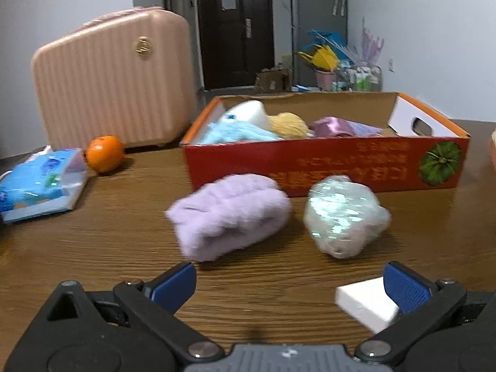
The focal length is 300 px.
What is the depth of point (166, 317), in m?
0.072
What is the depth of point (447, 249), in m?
0.245
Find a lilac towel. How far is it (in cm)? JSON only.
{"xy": [232, 213], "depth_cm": 22.3}
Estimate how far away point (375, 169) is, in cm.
31.2
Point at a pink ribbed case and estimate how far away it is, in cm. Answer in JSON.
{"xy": [120, 76], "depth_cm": 38.9}
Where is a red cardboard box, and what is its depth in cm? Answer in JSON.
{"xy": [402, 160], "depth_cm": 30.8}
